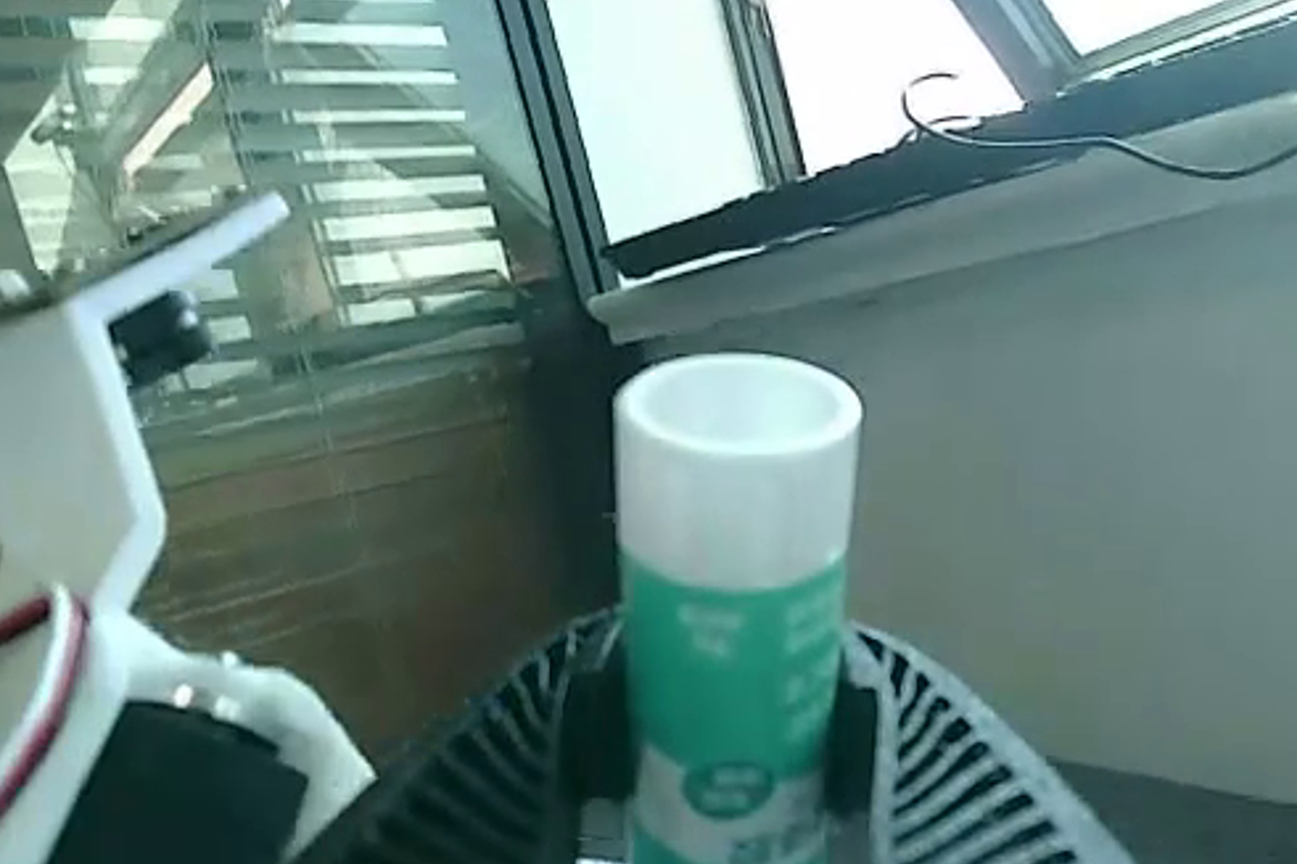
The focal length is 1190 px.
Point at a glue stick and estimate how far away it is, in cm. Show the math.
Location: (722, 535)
Edges: (632, 702), (830, 702)
Apparent size = 830 - 632 = 198 px
Real size: about 1.9 cm
Distance = focal length * real size / apparent size = 1190 * 1.9 / 198 = 11.4 cm
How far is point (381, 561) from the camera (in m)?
0.651
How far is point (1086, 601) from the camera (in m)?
0.519
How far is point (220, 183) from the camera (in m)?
0.641
